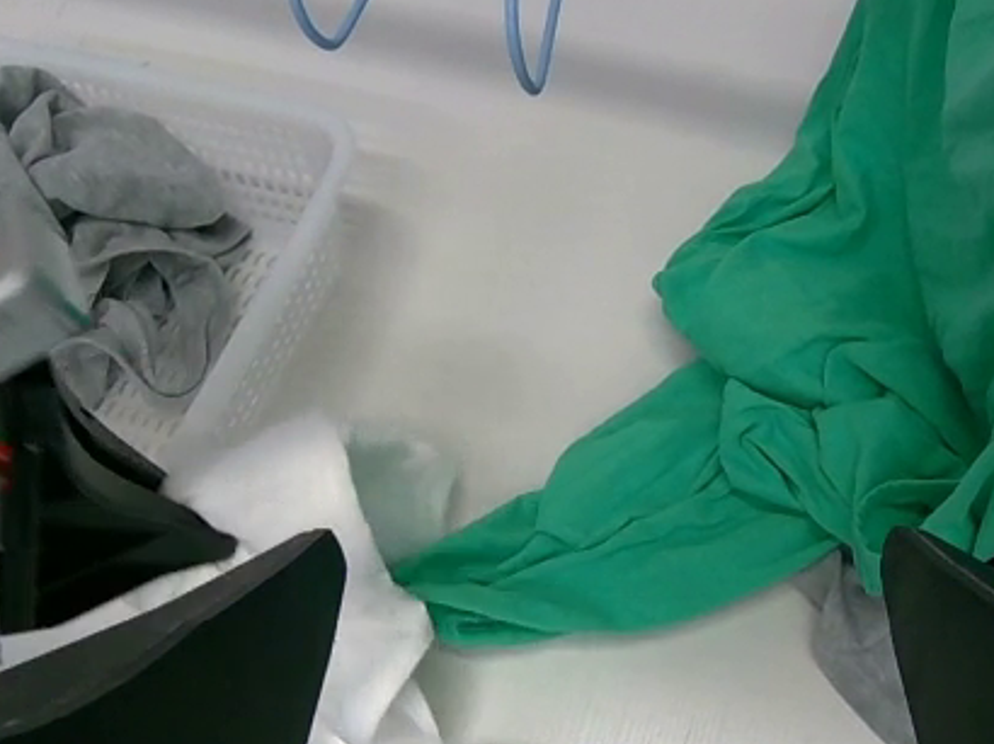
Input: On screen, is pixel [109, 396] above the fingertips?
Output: yes
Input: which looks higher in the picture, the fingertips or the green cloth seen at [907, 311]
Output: the green cloth seen at [907, 311]
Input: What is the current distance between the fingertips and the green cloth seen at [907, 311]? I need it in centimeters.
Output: 39.2 centimetres
